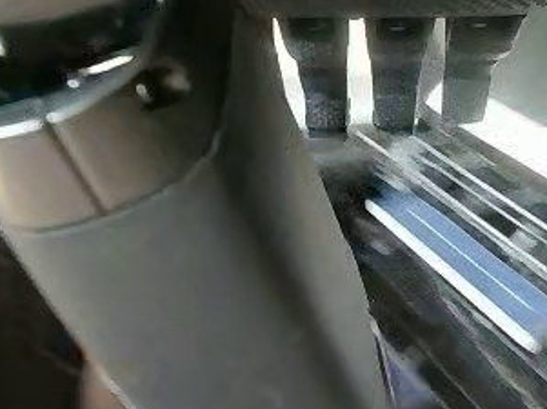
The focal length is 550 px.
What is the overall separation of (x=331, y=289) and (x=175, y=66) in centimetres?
3.9

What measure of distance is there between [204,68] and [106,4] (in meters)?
0.011

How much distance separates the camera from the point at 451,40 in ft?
0.432

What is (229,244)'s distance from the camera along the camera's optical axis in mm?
62

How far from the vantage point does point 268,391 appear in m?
0.077

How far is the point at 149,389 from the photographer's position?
0.080 meters

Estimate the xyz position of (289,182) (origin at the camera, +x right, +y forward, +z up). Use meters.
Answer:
(0.002, 0.068, 0.003)

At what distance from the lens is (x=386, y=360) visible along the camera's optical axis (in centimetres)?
9.8

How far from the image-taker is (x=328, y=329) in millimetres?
77

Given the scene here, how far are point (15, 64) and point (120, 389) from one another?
0.048 metres

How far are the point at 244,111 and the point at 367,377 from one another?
0.048 metres

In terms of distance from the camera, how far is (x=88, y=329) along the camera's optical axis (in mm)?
75

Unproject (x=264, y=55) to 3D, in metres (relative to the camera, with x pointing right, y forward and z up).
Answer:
(-0.001, 0.068, 0.018)

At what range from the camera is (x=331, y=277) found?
0.078 metres
